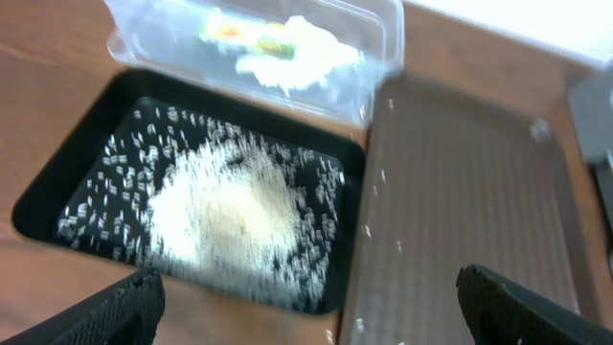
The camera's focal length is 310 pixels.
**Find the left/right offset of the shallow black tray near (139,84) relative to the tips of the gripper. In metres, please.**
0.179m left

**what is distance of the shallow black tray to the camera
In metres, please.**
0.327m

